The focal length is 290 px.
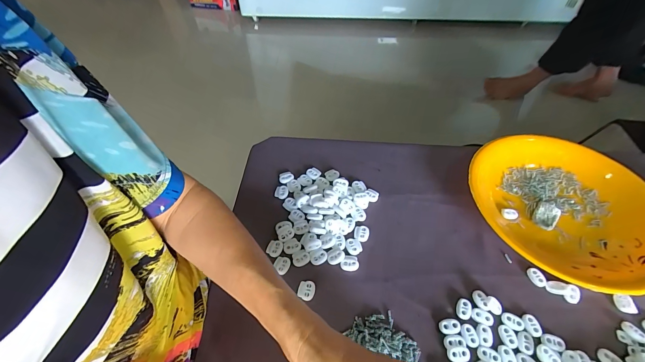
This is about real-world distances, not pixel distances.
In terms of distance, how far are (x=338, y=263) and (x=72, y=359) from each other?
0.25 m

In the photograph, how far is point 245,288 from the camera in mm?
250

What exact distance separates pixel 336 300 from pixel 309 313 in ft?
0.33

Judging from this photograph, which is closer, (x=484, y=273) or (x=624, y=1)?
(x=484, y=273)

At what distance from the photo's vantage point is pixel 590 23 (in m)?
1.17

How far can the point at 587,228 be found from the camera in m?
0.40

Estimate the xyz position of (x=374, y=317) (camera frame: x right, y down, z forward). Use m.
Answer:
(0.058, 0.151, 0.318)

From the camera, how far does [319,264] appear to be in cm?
35.6

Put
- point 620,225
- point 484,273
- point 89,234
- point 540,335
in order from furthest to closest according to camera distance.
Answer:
point 620,225, point 484,273, point 540,335, point 89,234

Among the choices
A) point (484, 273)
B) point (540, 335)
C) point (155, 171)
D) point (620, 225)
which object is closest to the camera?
point (155, 171)

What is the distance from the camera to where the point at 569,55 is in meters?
1.30

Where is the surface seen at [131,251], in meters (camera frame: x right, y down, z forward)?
(-0.169, 0.062, 0.253)

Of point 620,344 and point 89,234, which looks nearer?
point 89,234

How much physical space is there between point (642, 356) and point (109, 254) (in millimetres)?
503

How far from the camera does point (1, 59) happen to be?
15.1cm

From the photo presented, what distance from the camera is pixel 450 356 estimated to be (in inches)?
11.64

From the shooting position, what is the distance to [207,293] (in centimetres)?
33.1

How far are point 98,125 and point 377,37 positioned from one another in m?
2.41

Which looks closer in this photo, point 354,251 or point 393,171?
point 354,251

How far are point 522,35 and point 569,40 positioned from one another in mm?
1054

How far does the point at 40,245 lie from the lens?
162mm

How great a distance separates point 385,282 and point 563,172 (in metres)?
0.35

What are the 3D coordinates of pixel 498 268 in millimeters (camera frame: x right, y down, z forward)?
(221, 109, 360)
